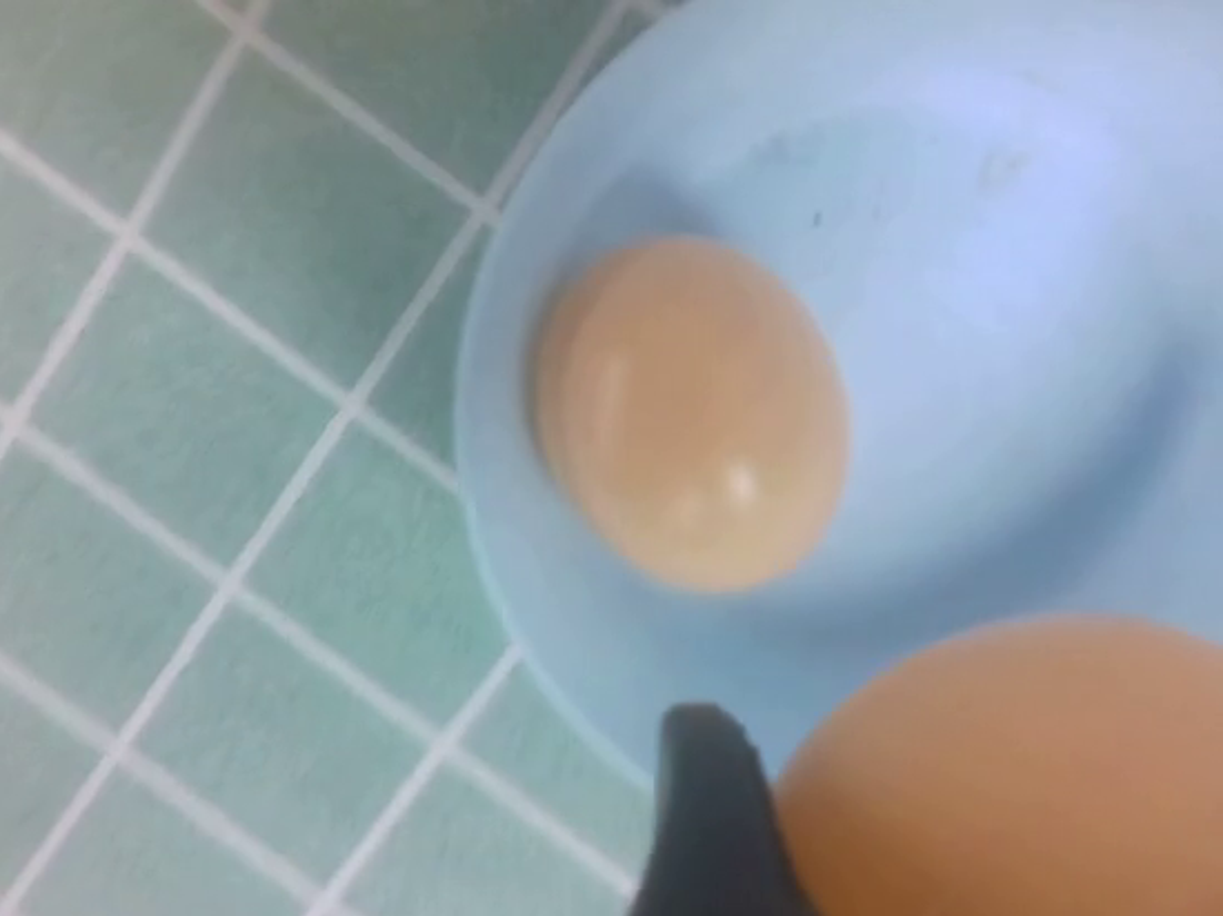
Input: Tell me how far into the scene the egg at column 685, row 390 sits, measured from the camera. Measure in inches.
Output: Roughly 7.2 in.
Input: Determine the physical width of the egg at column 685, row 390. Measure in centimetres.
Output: Around 4.2 cm across.
